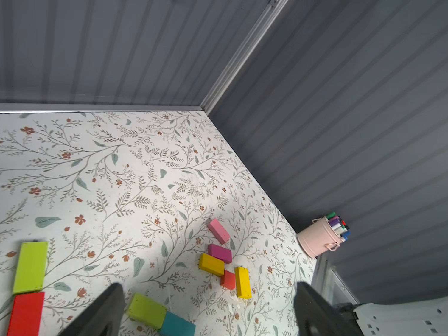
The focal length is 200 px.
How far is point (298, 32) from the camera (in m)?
0.65
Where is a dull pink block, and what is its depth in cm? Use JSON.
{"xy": [214, 226], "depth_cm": 50.4}
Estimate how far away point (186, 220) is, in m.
0.48
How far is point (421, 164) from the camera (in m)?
0.56
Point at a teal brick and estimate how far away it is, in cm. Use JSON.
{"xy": [179, 329], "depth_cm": 32.7}
